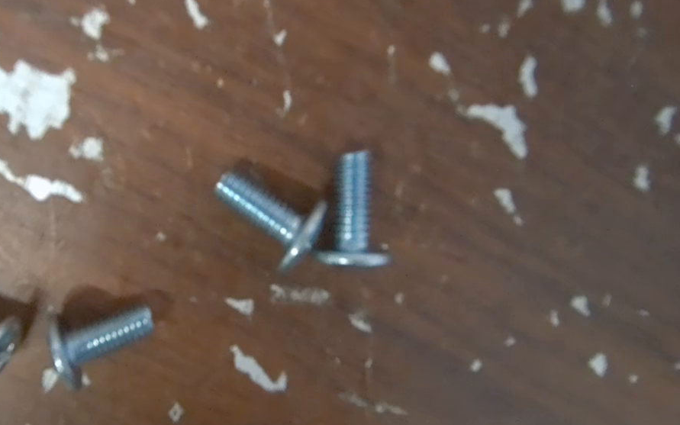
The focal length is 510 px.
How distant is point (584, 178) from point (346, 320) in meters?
0.041

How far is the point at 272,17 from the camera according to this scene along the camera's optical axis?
0.073 meters

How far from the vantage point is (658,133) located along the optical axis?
0.093 metres

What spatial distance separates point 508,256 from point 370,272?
2.2 cm

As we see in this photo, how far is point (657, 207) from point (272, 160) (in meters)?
0.061

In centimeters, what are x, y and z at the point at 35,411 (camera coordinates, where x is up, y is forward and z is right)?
(-3.3, 7.9, -5.3)

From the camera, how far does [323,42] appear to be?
0.076 m

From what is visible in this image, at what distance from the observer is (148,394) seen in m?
0.083

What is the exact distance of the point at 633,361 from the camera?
0.343ft

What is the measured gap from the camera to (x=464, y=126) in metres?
0.085

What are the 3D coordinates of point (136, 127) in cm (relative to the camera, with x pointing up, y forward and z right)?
(1.2, 7.1, -3.0)

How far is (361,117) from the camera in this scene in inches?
3.16

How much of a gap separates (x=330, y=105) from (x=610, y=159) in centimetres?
4.4

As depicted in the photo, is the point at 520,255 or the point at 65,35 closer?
the point at 65,35

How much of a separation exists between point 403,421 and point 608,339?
0.119ft

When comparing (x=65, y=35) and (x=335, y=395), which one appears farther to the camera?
(x=335, y=395)

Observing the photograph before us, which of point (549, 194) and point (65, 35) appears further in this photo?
point (549, 194)

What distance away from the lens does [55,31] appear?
2.56 inches

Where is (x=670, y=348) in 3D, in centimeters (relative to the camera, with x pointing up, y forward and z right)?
(-2.2, 10.6, 5.3)

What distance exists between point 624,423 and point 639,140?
4.8 centimetres

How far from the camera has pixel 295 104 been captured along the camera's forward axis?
77mm
